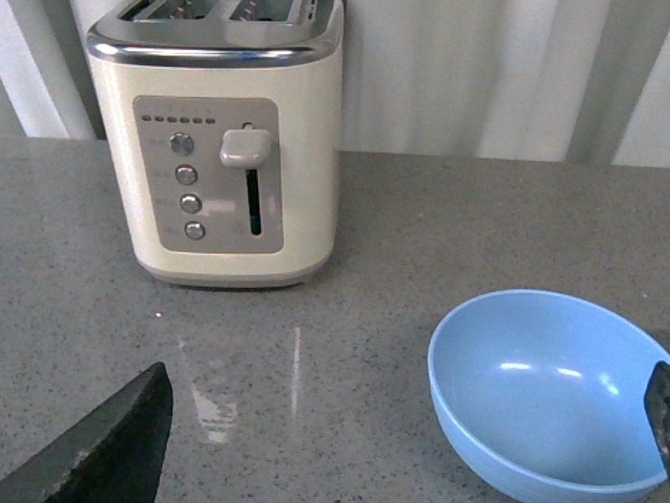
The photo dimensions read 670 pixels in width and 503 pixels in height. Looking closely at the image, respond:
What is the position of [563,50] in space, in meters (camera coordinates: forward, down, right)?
(0.560, -0.199, 0.227)

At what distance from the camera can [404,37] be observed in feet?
1.833

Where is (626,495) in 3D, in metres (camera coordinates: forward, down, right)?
(0.237, 0.105, 0.125)

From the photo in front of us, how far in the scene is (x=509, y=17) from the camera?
0.549 metres

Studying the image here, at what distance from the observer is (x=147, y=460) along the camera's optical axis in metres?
0.089

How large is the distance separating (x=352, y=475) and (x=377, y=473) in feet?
0.043

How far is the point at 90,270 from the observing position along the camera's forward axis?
0.452 meters

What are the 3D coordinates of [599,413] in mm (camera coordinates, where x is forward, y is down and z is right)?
(319, 93, 152)

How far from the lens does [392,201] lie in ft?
1.810

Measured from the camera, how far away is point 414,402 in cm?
34.2

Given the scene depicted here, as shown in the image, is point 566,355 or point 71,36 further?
point 71,36

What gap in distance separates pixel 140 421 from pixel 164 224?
1.020ft

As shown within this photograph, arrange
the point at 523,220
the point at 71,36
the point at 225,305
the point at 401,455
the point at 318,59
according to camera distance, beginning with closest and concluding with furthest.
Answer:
the point at 401,455, the point at 318,59, the point at 225,305, the point at 523,220, the point at 71,36

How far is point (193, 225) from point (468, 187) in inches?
12.24

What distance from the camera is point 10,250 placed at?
1.554 feet

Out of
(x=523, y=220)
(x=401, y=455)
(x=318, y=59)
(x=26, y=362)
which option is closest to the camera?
(x=401, y=455)

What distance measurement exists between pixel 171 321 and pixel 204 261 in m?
0.049

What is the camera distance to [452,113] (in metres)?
0.617

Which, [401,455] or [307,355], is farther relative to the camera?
[307,355]

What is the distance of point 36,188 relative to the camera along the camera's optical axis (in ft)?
1.838

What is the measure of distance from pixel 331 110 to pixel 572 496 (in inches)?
9.98

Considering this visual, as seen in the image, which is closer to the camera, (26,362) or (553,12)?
(26,362)

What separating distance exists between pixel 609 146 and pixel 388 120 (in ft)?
0.840
